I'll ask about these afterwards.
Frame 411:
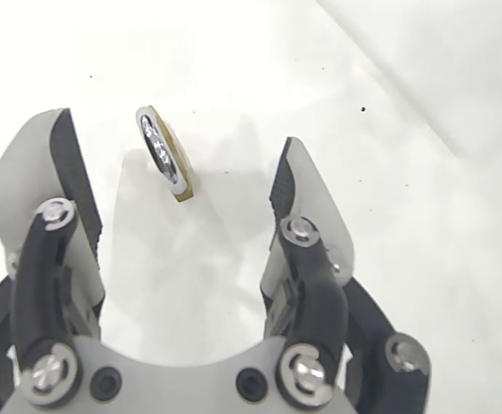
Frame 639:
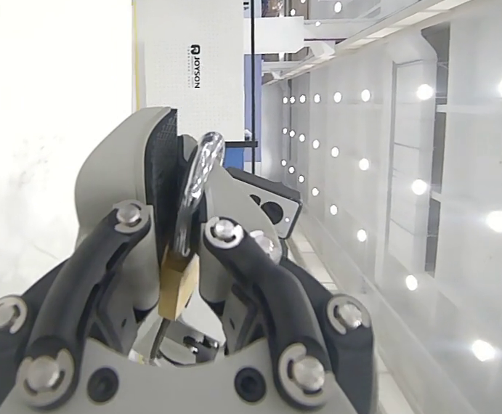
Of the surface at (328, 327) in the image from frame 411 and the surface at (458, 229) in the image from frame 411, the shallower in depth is the surface at (328, 327) in the image from frame 411.
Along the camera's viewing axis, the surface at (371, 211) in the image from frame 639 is 872.9 cm out.
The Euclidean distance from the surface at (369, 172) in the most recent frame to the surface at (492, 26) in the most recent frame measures 367.2 cm.
